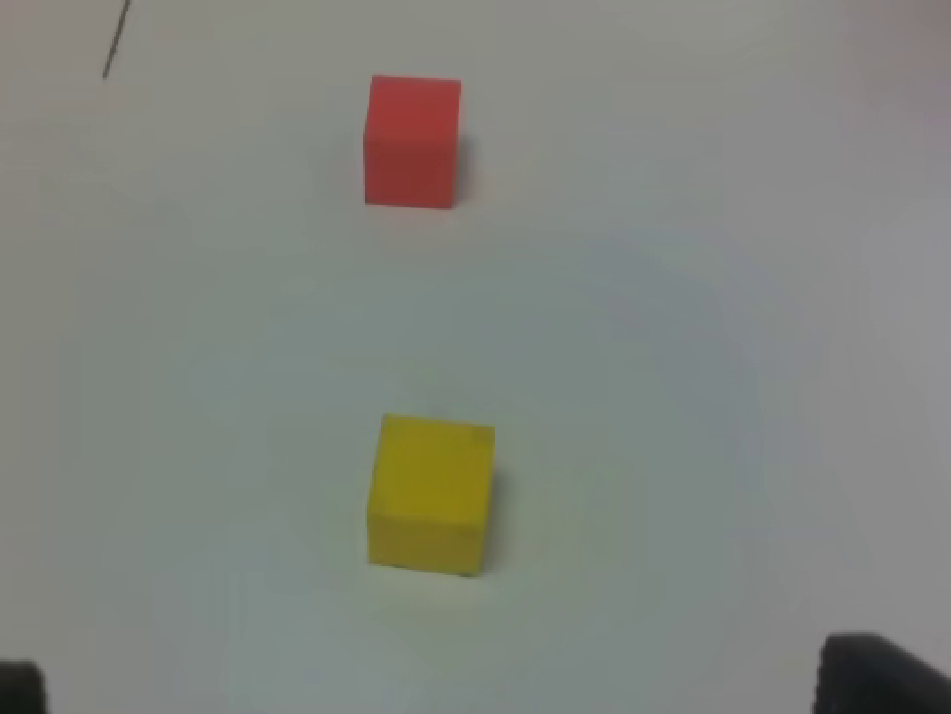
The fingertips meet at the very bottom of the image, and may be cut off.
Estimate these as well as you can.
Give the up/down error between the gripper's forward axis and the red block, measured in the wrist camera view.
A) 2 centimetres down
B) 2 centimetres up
B
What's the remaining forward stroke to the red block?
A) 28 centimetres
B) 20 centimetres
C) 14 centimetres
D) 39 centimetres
D
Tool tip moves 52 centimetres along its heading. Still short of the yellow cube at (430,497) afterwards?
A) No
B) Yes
A
